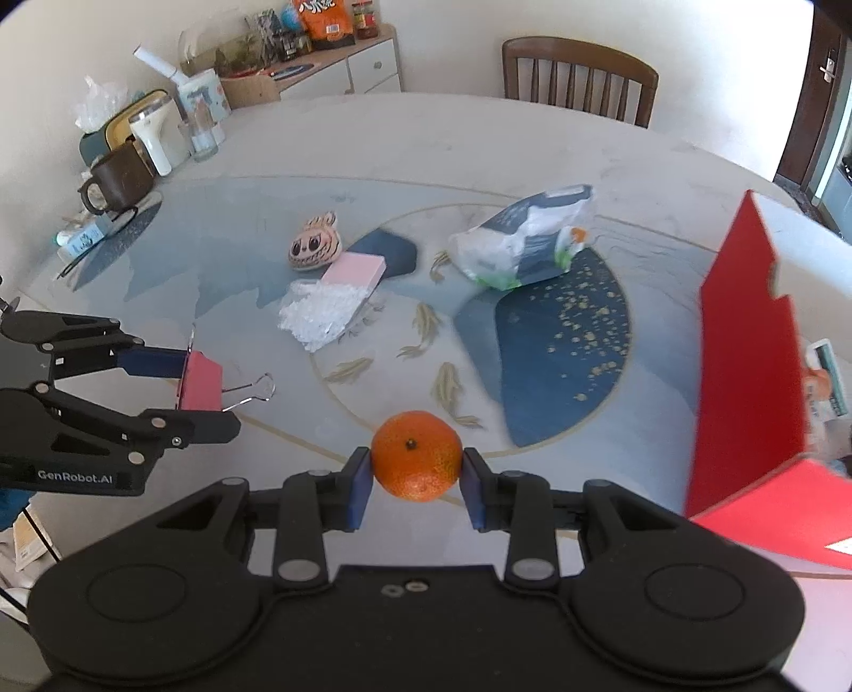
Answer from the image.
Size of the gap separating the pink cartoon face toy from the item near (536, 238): 8.9 centimeters
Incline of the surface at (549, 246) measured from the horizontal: 87 deg
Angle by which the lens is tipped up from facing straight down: 36 deg
